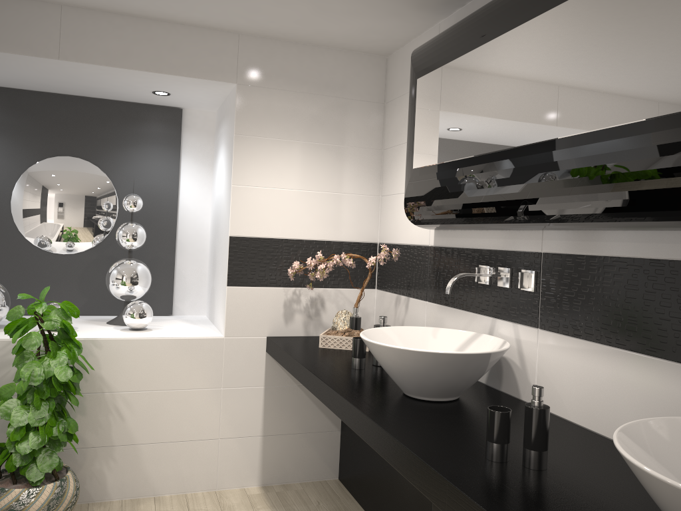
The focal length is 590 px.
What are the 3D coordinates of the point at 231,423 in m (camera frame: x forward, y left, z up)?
(3.27, 0.61, -1.04)

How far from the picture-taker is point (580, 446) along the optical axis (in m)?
1.72

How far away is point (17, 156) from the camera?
3.63m

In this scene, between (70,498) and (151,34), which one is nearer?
(70,498)

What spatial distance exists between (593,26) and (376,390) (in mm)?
1439

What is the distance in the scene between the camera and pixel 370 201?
11.6 ft

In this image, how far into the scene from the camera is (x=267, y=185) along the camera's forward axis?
10.9ft

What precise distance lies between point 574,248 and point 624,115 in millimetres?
619

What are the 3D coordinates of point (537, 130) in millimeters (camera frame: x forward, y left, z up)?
(1789, -599, 322)

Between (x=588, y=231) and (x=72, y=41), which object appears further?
(x=72, y=41)

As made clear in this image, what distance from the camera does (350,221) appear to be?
3.49m

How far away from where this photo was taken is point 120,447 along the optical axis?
10.1 ft

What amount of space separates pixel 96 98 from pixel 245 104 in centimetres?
118

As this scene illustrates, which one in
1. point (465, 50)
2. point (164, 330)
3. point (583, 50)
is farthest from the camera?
point (164, 330)

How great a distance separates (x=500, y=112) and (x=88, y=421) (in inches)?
98.8

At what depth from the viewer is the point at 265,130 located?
3312 mm

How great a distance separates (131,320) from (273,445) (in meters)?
1.07

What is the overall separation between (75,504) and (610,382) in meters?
2.38

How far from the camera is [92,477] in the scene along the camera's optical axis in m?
3.03

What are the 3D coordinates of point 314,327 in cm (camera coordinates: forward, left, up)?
(342, 15, -53)

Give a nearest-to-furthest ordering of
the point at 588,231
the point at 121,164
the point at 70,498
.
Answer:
the point at 588,231 → the point at 70,498 → the point at 121,164

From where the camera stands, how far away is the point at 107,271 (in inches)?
150

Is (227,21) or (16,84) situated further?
(16,84)
